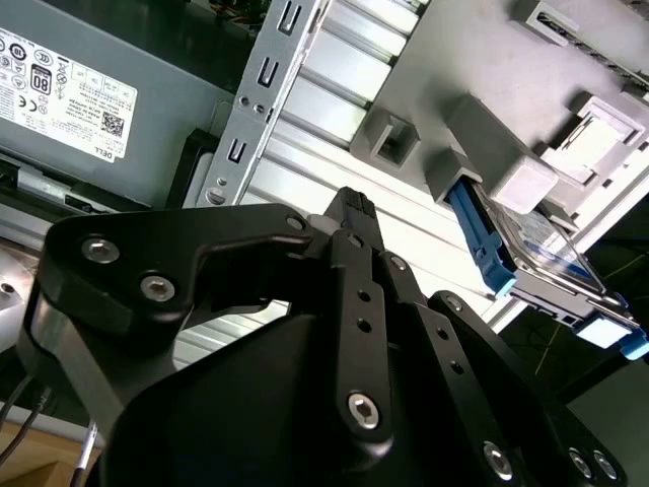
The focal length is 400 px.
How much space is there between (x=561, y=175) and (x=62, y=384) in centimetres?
38.0

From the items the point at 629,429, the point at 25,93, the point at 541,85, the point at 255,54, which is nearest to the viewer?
the point at 255,54

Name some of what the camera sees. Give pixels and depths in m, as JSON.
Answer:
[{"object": "blue-railed dark grey disk", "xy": [532, 253], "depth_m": 0.259}]

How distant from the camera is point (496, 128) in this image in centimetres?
25.6

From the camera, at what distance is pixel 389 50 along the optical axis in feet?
1.028

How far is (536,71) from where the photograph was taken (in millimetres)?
311

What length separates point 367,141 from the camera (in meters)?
0.352

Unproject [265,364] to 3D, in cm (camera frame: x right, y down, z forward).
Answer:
(-1.1, 2.3, 7.4)

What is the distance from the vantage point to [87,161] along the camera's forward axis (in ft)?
0.669

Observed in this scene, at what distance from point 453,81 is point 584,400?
189.8cm

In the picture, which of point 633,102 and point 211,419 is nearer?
point 211,419

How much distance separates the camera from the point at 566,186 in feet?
1.174

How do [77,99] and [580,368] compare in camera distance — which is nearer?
[77,99]

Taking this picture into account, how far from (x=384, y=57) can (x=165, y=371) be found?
1.010ft

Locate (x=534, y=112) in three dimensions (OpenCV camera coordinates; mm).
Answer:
(174, -107, 327)

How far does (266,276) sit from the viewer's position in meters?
0.109

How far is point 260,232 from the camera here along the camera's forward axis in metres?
0.103

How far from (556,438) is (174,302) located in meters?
0.080
